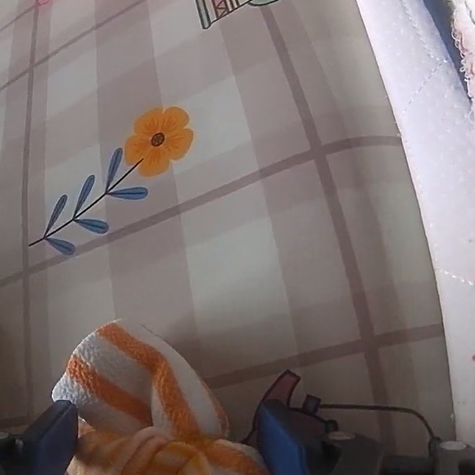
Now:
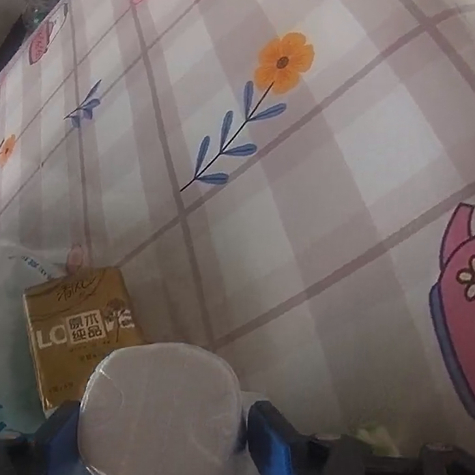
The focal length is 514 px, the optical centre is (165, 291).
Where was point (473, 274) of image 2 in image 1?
hidden
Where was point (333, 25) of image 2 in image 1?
[220, 114]
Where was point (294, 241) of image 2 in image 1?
hidden
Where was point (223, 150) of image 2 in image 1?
[76, 217]
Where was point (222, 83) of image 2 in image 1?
[93, 139]
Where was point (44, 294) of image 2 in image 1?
out of view
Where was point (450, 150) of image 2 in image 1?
[293, 308]
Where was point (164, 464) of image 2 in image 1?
out of view
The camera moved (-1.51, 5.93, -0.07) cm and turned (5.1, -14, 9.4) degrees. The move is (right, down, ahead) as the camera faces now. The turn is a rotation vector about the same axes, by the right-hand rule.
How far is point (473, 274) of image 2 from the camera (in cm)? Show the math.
Match in image 1: hidden, so can't triangulate
Depth by eye: about 14.2 cm
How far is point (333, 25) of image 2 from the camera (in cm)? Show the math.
Match in image 1: (220, 114)
Lens distortion: too large to triangulate
Depth by eye: about 20.6 cm
